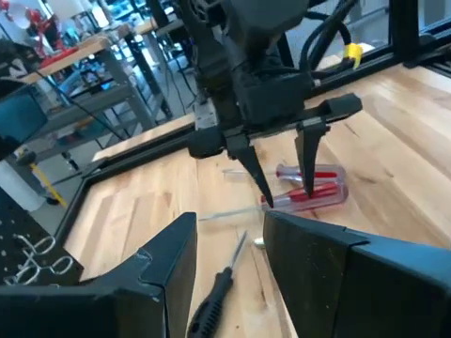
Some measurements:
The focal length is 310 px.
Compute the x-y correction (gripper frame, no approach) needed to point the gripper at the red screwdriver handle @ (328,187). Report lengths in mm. Right by 140 millimetres, down by 93 millimetres.
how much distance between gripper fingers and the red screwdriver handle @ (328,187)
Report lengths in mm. 307 millimetres.
